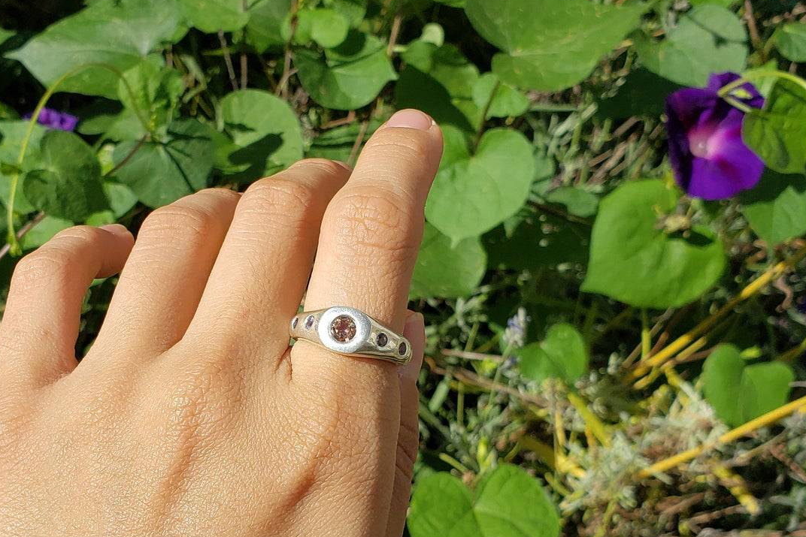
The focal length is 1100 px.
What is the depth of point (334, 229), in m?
0.196
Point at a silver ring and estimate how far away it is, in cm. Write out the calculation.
Position in the image: (351, 334)
Endpoints: (293, 318), (413, 351)
Apparent span = sqrt((413 - 293)**2 + (351 - 318)**2) = 124 px
Actual span ~ 2.1 cm
Distance from the camera = focal length * actual span / apparent span = 1100 * 2.1 / 124 = 18.6 cm
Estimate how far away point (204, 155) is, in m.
0.271
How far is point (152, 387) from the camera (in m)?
0.191
